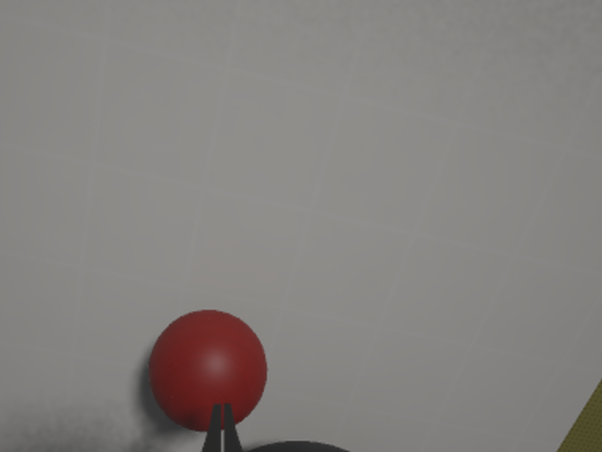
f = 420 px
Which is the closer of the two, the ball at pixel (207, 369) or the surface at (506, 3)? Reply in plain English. The nearer to the camera, of the ball at pixel (207, 369) and the surface at (506, 3), is the ball at pixel (207, 369).
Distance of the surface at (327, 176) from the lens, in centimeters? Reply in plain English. Along the camera's viewing axis, the surface at (327, 176) is 20.8 centimeters out.
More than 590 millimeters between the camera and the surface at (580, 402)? no
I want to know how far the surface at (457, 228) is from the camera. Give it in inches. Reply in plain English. The surface at (457, 228) has a depth from the camera of 8.9 inches.
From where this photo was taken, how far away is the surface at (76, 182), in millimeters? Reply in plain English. The distance between the lens and the surface at (76, 182) is 188 millimeters.
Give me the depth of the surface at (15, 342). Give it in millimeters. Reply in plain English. The surface at (15, 342) lies at roughly 203 millimeters from the camera.
